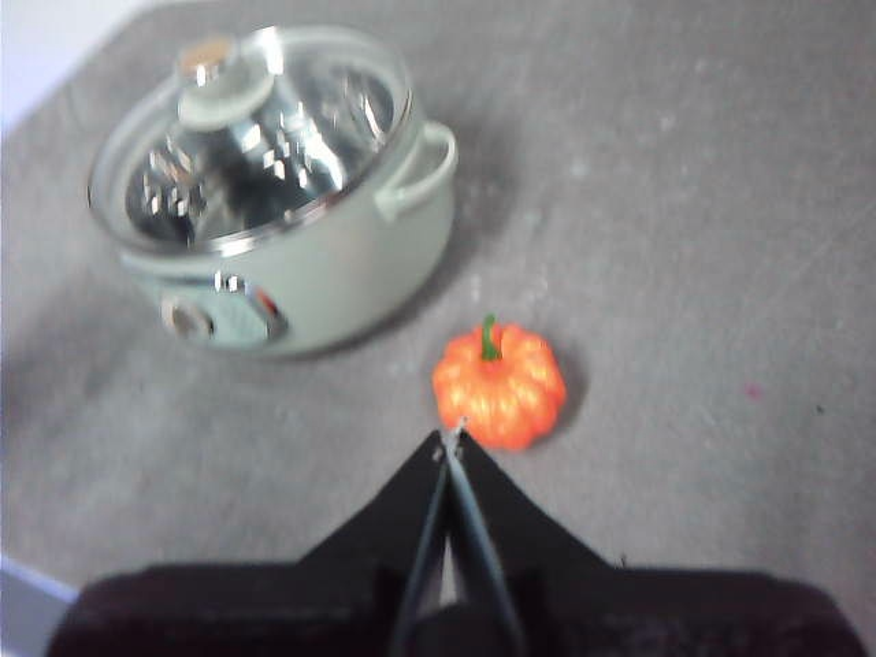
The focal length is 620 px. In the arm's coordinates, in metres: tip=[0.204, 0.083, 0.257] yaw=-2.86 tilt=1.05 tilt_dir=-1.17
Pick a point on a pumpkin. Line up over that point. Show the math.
Pumpkin: pixel (500, 383)
Going straight down, the gripper lands: below the image
Error right in the image ≈ -0.006 m
Error up in the image ≈ 0.137 m
Image right, in the arm's axes = (cos(yaw), sin(yaw)) = (cos(-2.86), sin(-2.86)) = (-0.961, -0.278)
Image up, in the arm's axes = (-sin(yaw), cos(yaw)) = (0.278, -0.961)
Move = error right · image right + error up · image up = -0.006 · (-0.961, -0.278) + 0.137 · (0.278, -0.961) = (0.044, -0.130) m
Target = tip + move = (0.204, 0.083) + (0.044, -0.130) = (0.248, -0.047) m
Distance to move = √(0.044² + (-0.130)²) = 0.137 m
Lined up to begin with (within 0.02 m)? 0.137 ≥ 0.02, so no
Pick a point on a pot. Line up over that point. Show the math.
Pot: pixel (294, 294)
Going straight down, the gripper lands: below the image
Error right in the image ≈ -0.133 m
Error up in the image ≈ 0.199 m
Image right, in the arm's axes = (cos(yaw), sin(yaw)) = (cos(-2.86), sin(-2.86)) = (-0.961, -0.278)
Image up, in the arm's axes = (-sin(yaw), cos(yaw)) = (0.278, -0.961)
Move = error right · image right + error up · image up = -0.133 · (-0.961, -0.278) + 0.199 · (0.278, -0.961) = (0.183, -0.154) m
Target = tip + move = (0.204, 0.083) + (0.183, -0.154) = (0.387, -0.071) m
Distance to move = √(0.183² + (-0.154)²) = 0.239 m
Lined up to begin with (within 0.02 m)? 0.239 ≥ 0.02, so no
